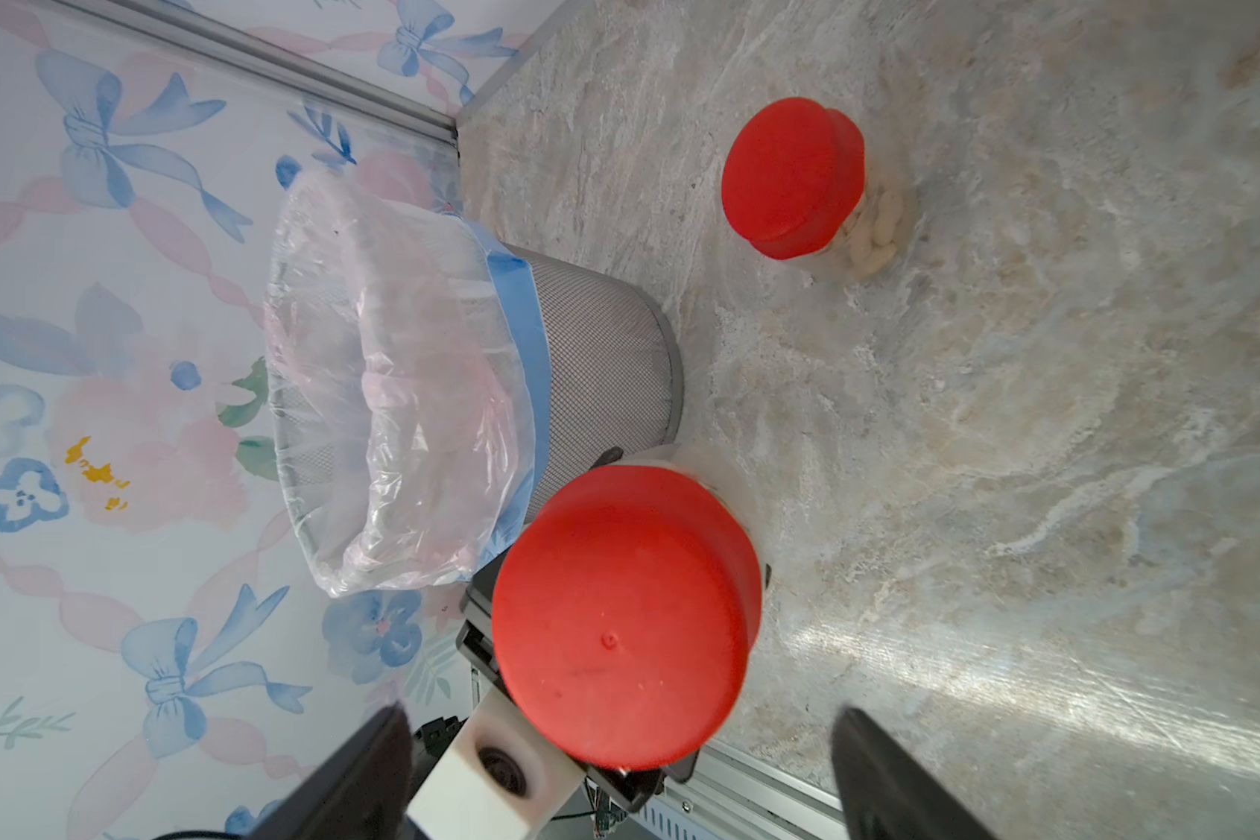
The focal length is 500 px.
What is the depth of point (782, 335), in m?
0.40
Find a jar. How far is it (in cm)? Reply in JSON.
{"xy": [820, 200], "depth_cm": 24.8}
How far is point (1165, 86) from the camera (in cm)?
24.8
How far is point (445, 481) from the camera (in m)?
0.29
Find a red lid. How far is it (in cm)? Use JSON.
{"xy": [631, 582], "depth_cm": 11.1}
